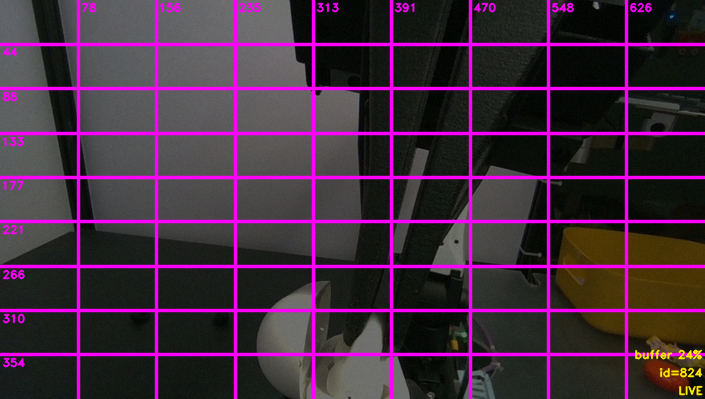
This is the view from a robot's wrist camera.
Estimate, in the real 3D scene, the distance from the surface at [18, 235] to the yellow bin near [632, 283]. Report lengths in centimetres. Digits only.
110.6
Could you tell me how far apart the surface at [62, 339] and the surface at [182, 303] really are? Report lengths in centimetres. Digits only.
15.6
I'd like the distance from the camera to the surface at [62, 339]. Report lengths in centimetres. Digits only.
49.1
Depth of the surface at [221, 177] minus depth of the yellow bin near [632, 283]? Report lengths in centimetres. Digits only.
24.2
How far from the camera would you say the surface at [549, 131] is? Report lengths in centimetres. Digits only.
11.3
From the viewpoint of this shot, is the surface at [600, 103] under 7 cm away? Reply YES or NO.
NO
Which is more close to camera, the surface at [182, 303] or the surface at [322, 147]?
surface at [182, 303]
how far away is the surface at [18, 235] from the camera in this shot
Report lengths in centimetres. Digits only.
70.6
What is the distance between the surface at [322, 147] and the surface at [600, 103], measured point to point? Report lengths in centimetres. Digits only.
67.5
